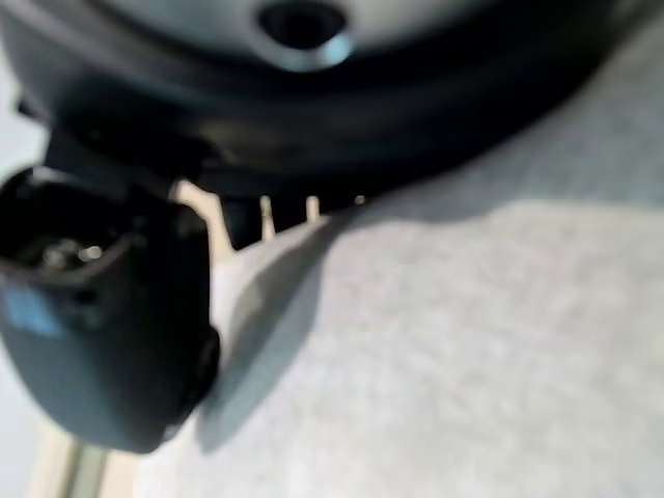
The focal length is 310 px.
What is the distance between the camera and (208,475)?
0.309ft

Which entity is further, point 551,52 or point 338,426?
point 338,426

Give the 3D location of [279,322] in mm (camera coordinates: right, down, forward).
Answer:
(-16, 19, 95)

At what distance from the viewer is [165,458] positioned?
114mm

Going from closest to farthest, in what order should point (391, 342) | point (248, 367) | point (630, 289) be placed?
point (630, 289)
point (391, 342)
point (248, 367)

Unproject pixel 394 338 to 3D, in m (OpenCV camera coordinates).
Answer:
(0.014, 0.017, 0.067)

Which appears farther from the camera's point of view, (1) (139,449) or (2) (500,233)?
(1) (139,449)

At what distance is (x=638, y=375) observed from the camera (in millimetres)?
41

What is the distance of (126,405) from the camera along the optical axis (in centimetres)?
7.4

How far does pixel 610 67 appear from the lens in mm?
61

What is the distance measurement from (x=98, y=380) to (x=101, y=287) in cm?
2.3

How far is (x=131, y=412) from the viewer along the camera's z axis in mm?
76

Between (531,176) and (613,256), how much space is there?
0.85 inches

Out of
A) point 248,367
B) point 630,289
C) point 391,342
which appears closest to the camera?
point 630,289

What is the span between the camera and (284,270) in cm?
9.8

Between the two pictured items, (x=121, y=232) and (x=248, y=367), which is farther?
(x=248, y=367)

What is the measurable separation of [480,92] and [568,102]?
0.93 inches

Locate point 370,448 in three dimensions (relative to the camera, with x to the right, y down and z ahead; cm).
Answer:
(1.1, 5.3, 8.7)

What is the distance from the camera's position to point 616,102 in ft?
0.198

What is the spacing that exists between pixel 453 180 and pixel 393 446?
6.9 cm

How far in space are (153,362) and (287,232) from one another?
0.052 m

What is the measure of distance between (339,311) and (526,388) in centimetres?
4.3

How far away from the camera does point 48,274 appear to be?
56 millimetres
